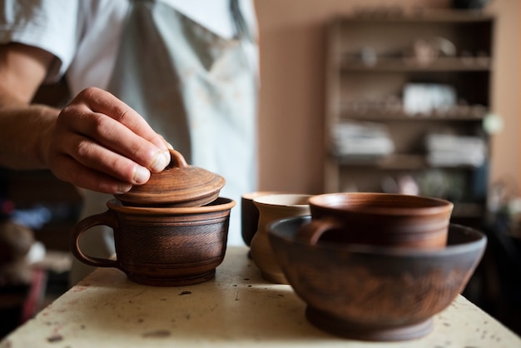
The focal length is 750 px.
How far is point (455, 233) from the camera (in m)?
0.66
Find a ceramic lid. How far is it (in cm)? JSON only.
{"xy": [176, 186], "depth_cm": 69.3}
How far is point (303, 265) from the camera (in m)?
0.59
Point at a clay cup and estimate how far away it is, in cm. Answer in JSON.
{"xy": [162, 241], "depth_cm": 68.8}
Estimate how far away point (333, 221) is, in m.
0.61
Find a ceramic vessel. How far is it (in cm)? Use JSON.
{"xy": [375, 280], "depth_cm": 56.6}
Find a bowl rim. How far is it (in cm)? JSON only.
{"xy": [385, 250], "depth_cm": 57.0}
